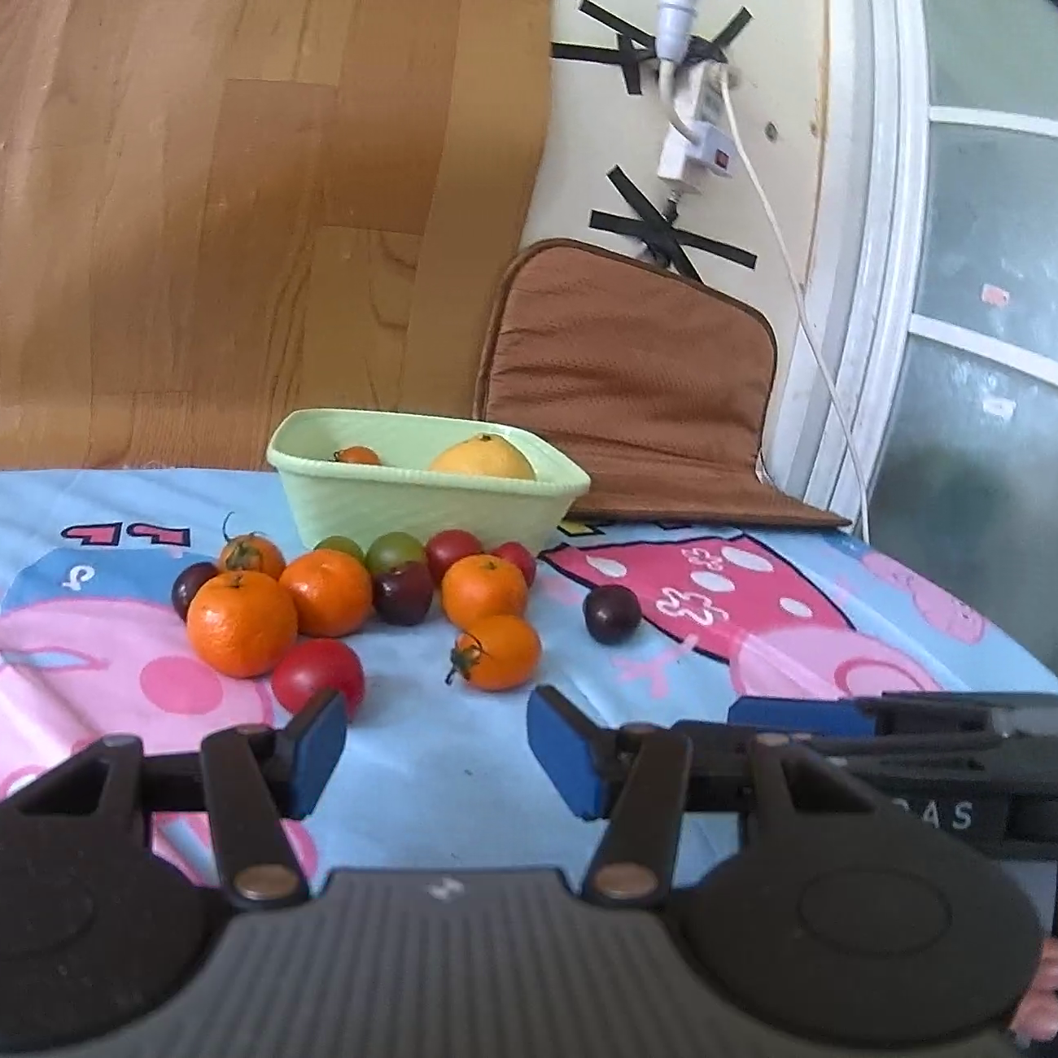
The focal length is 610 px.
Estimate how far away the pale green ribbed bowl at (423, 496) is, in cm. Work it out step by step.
True size ≈ 15.9 cm
Edges: (277, 473), (579, 497)
Size in the image = √((579 − 277)² + (497 − 473)²) = 303 px
Distance = focal length × true size / size in the image = 610 × 15.9 / 303 = 32.0 cm
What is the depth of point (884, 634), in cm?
32.2
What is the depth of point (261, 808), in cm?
7.4
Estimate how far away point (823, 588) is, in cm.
37.7
